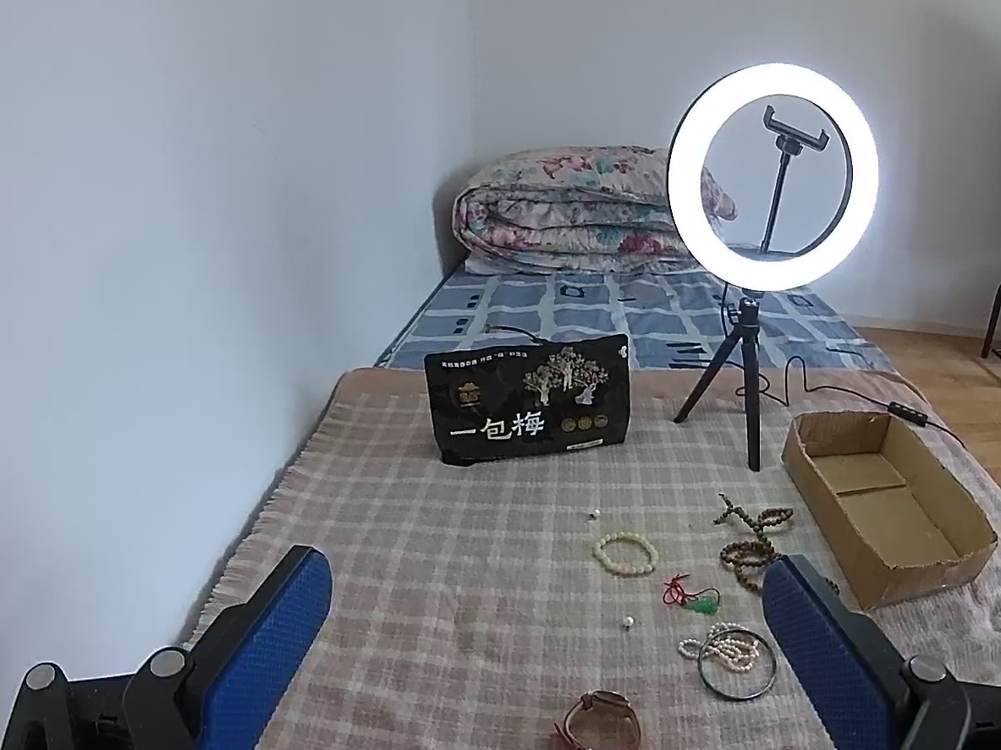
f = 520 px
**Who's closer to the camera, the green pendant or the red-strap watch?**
The red-strap watch

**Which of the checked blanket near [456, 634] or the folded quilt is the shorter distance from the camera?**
The checked blanket

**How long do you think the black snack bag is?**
23.8 cm

